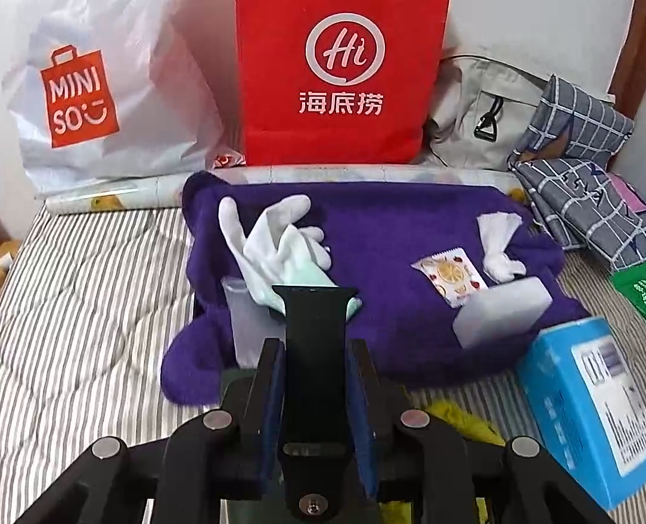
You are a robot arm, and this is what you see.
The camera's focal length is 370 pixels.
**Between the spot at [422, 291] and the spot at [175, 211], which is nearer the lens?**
That would be the spot at [422, 291].

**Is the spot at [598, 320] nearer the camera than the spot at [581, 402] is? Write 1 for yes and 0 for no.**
0

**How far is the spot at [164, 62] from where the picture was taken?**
11.3 inches.

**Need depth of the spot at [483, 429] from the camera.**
Approximately 9.0 inches.

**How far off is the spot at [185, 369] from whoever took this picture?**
Roughly 8.9 inches from the viewpoint.

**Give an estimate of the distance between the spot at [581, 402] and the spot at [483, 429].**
That's roughly 3.1 inches.

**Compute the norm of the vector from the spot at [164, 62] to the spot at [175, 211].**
6.4 inches

